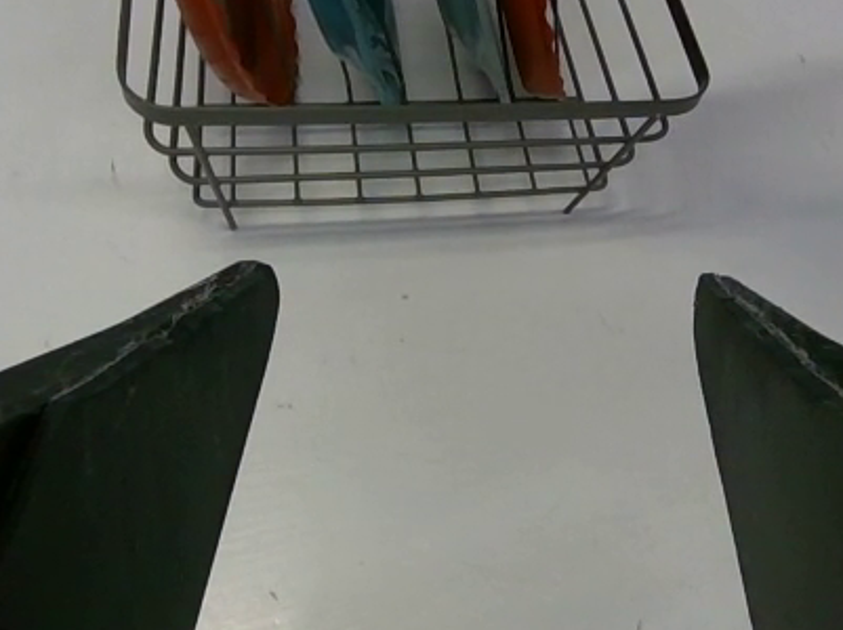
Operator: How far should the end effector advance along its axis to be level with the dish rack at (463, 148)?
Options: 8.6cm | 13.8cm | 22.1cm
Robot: 22.1cm
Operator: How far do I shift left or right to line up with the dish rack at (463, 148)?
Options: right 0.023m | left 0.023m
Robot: left 0.023m
